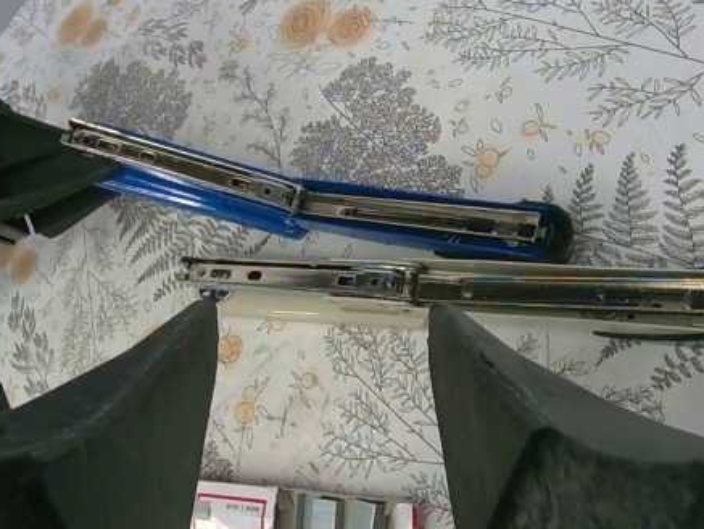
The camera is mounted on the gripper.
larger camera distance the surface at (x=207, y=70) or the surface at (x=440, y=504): the surface at (x=207, y=70)
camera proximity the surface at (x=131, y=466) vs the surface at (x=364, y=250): the surface at (x=131, y=466)
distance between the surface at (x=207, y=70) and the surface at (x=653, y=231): 320 millimeters
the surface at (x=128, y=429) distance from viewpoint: 84 millimeters
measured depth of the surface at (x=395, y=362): 308 millimeters
